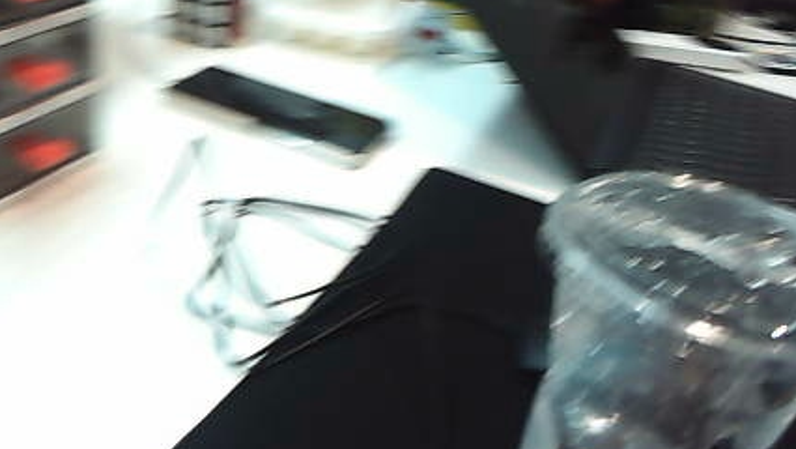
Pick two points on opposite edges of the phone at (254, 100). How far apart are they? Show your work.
Real span ≈ 16.4 cm
Endpoints: (183, 77), (384, 144)
Span in pixels = √((384 − 183)² + (144 − 77)²) = 212 px
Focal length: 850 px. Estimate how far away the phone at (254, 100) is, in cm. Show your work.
Depth = focal length × real span / span in pixels = 850 × 16.4 / 212 = 65.8 cm
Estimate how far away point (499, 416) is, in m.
0.382
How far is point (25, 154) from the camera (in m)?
0.482
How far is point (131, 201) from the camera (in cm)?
50.6
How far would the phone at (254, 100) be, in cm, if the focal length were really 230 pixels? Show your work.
Depth = focal length × real span / span in pixels = 230 × 16.4 / 212 = 17.8 cm
